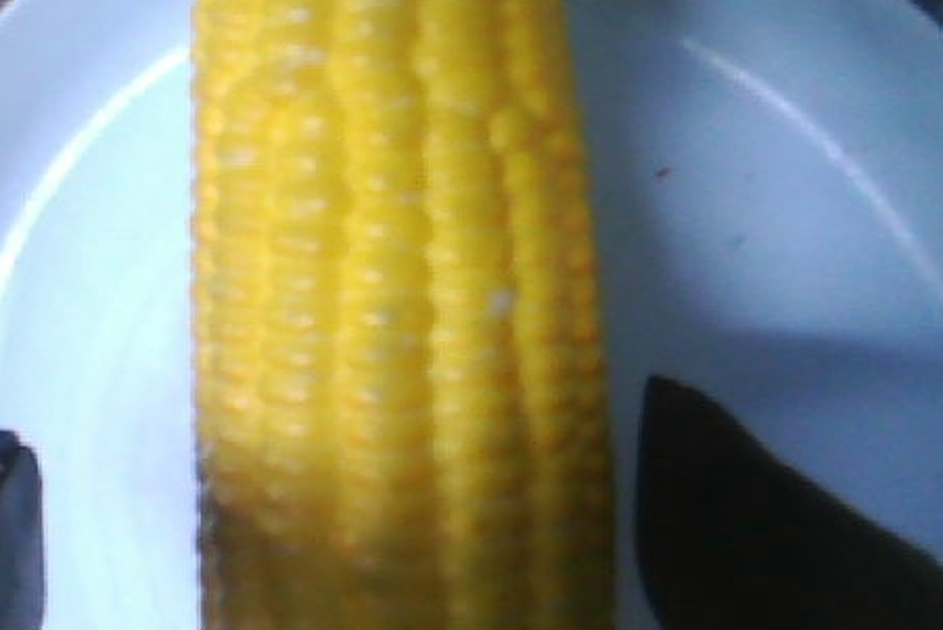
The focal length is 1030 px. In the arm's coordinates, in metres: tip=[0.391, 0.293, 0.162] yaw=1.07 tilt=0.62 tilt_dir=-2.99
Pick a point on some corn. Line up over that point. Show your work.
Corn: at (404, 459)
Spot straight below the gripper: (352, 499)
Error right in the picture ~ 0.012 m
Error up in the picture ~ 0.007 m
Picture right, in the arm's axes = (cos(yaw), sin(yaw)) = (cos(1.07), sin(1.07)) = (0.480, 0.877)
Picture up, in the arm's axes = (-sin(yaw), cos(yaw)) = (-0.877, 0.480)
Move = error right * picture right + error up * picture up = 0.012 * (0.480, 0.877) + 0.007 * (-0.877, 0.480) = (0.000, 0.014) m
Goal = tip + move = (0.391, 0.293) + (0.000, 0.014) = (0.391, 0.307) m
Distance to move = sqrt(0.000**2 + 0.014**2) = 0.014 m
Already lined up (within 0.02 m)? 0.014 < 0.02, so yes
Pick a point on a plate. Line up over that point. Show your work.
Plate: at (795, 135)
Spot straight below the gripper: (352, 499)
Error right in the picture ~ 0.048 m
Error up in the picture ~ 0.042 m
Picture right, in the arm's axes = (cos(yaw), sin(yaw)) = (cos(1.07), sin(1.07)) = (0.480, 0.877)
Picture up, in the arm's axes = (-sin(yaw), cos(yaw)) = (-0.877, 0.480)
Move = error right * picture right + error up * picture up = 0.048 * (0.480, 0.877) + 0.042 * (-0.877, 0.480) = (-0.014, 0.062) m
Goal = tip + move = (0.391, 0.293) + (-0.014, 0.062) = (0.377, 0.355) m
Distance to move = sqrt((-0.014)**2 + 0.062**2) = 0.064 m
Already lined up (within 0.02 m)? 0.064 >= 0.02, so no
